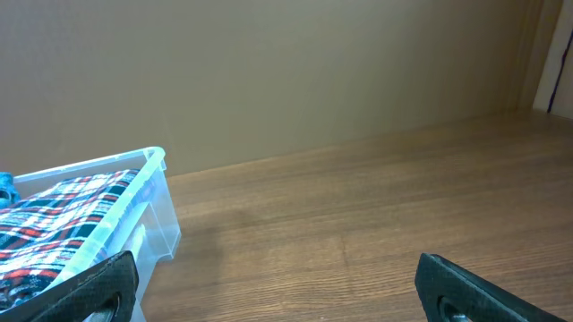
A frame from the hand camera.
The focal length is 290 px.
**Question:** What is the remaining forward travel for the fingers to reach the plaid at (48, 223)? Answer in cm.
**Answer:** 16.5 centimeters forward.

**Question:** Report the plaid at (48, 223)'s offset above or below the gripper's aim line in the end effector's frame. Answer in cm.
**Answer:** 10.8 centimeters down.

